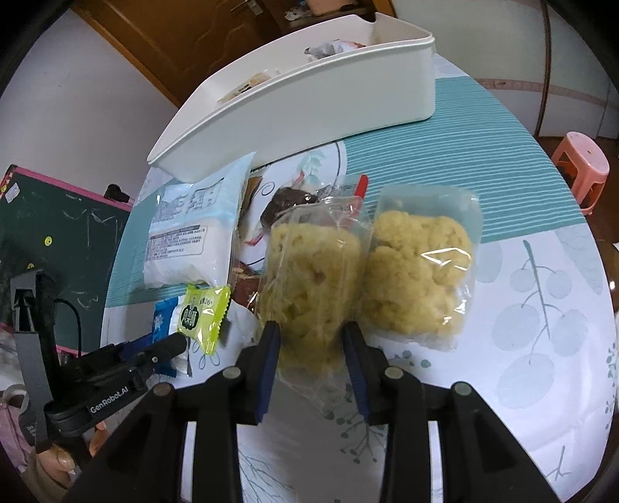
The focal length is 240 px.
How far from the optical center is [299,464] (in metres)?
0.117

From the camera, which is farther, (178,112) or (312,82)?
(178,112)

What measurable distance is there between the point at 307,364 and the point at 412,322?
0.181ft

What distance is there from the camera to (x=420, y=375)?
113 mm

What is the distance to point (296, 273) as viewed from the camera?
0.112 m

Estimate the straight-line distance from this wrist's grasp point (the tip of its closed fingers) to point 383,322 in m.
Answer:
0.040

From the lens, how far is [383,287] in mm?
113

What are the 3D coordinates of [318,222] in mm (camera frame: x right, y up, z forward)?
(4, 21, 113)

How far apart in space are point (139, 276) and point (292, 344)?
0.979 feet

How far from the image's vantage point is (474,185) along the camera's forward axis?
137mm

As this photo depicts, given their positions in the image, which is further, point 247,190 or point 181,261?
point 247,190

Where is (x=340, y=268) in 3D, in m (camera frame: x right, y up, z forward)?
(0.013, -0.001, 0.100)

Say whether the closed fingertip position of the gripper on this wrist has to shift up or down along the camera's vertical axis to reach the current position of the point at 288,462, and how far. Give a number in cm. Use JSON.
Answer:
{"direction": "down", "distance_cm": 9.7}

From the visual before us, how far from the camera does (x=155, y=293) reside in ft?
0.807

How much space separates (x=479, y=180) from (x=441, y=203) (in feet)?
0.216

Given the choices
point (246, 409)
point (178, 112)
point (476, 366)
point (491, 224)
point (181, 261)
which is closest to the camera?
point (246, 409)

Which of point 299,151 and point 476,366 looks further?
point 299,151

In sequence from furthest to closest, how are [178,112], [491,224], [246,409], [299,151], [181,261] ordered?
[178,112], [299,151], [181,261], [491,224], [246,409]

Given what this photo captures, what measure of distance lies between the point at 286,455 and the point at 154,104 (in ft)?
5.609

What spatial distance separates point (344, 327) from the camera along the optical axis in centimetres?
10.8

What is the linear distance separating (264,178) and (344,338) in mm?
186

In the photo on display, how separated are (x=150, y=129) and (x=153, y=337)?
141.3 cm

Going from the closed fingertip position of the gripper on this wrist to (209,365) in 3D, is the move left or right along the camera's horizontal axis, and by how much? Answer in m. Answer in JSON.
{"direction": "left", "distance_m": 0.086}

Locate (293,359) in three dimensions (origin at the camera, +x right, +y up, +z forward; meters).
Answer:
(-0.009, -0.047, 0.113)

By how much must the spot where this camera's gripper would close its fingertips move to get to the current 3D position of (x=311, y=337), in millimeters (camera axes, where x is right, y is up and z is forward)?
(-1, 3, -22)

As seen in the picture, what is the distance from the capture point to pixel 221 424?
0.170 ft

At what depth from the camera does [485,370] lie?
97mm
